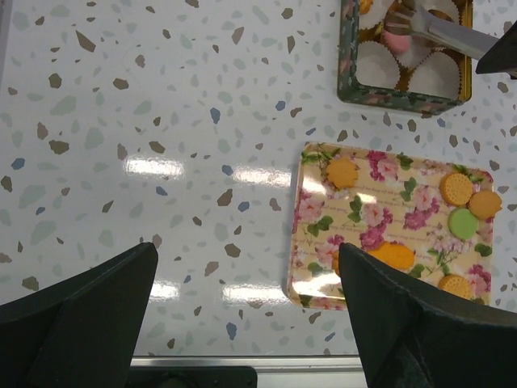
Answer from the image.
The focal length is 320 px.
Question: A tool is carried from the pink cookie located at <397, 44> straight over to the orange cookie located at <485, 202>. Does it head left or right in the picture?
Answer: right

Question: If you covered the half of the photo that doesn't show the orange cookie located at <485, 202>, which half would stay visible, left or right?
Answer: right

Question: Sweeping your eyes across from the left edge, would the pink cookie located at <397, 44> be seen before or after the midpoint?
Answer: after

